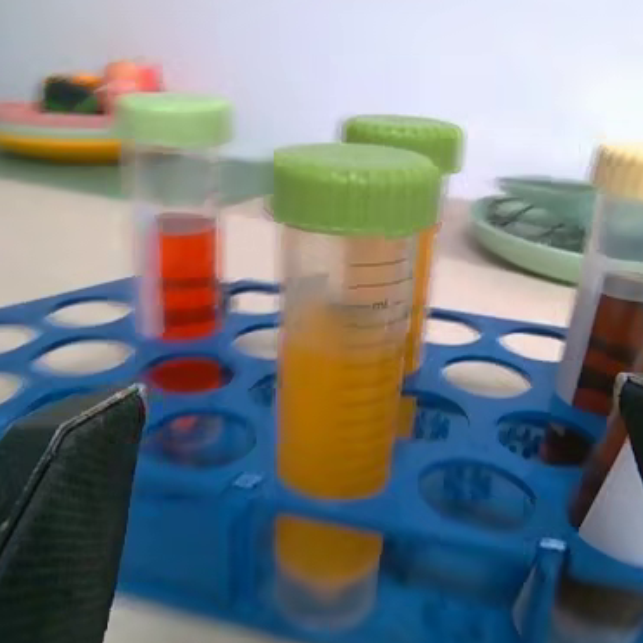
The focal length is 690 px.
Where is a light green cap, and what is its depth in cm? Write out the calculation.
Pixel: (335, 188)
Edges: (275, 186), (439, 192)
Size in the image = √((439 - 275)² + (192 - 186)²) = 164 px
Physical size ≈ 3.3 cm
Depth = focal length × physical size / size in the image = 690 × 3.3 / 164 = 13.9 cm
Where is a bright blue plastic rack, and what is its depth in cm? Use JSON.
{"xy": [465, 532], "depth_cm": 15.6}
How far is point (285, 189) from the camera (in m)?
0.14
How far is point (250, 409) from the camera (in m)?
0.20
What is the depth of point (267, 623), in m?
0.19
